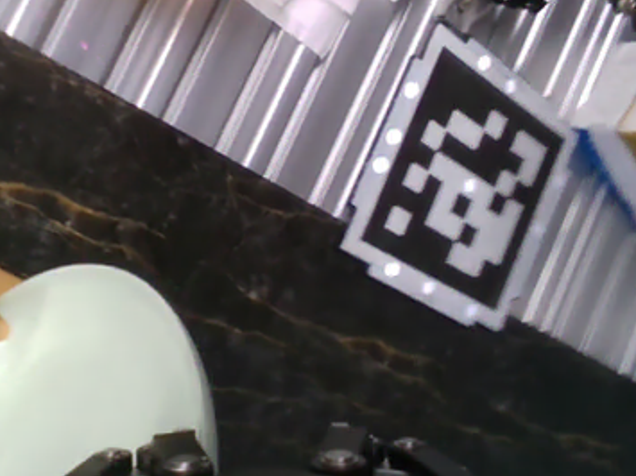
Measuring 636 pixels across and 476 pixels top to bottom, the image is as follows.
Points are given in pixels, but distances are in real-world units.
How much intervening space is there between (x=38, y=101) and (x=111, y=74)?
44mm

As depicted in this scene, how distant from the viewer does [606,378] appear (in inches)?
29.20

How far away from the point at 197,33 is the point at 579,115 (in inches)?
13.30

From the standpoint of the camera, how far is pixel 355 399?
58.3 centimetres

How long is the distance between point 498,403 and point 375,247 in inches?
7.68

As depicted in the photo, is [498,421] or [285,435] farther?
[498,421]

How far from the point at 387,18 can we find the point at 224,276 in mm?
207

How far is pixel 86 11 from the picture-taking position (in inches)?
17.06

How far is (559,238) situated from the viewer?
2.227ft

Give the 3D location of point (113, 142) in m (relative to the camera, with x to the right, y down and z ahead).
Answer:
(-0.116, -0.054, 0.452)

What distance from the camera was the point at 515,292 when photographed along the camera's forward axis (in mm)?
652

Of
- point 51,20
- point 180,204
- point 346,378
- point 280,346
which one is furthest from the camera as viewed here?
point 346,378

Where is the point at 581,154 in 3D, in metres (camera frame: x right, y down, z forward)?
(0.216, -0.069, 0.678)

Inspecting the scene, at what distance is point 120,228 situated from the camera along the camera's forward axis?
0.463 metres

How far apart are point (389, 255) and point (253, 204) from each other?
115 mm

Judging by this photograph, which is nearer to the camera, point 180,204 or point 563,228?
point 180,204

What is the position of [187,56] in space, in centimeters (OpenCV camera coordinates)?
(-7.7, -10.7, 47.1)

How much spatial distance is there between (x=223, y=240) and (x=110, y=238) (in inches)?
2.89

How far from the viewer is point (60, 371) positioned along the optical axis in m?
0.325

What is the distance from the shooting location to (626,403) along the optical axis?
76.3 cm

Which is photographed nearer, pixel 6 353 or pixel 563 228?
pixel 6 353

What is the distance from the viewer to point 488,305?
63.7cm

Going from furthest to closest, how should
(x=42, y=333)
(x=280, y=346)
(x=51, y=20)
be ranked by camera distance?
(x=280, y=346) > (x=51, y=20) > (x=42, y=333)
